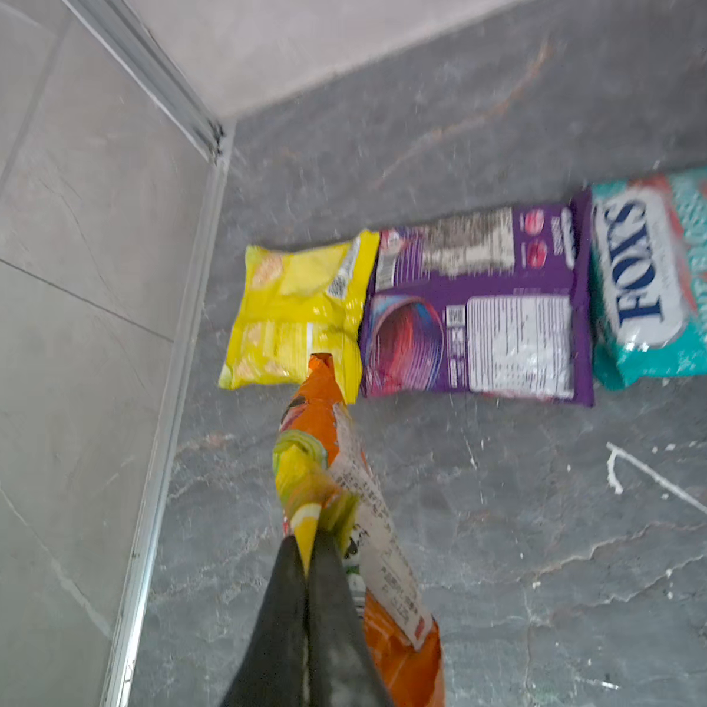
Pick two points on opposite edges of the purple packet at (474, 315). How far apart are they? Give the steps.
True size ≈ 11.8 cm
Edges: (471, 213), (477, 391)
Size in pixels = √((477 - 471)² + (391 - 213)²) = 178 px
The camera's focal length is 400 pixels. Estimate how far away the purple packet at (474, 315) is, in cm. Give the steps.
Depth = focal length · true size / size in pixels = 400 · 11.8 / 178 = 26.5 cm
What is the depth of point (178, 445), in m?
0.39
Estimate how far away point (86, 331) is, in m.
0.40
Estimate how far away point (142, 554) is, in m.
0.39
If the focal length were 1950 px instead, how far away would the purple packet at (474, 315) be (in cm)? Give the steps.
Depth = focal length · true size / size in pixels = 1950 · 11.8 / 178 = 129.3 cm
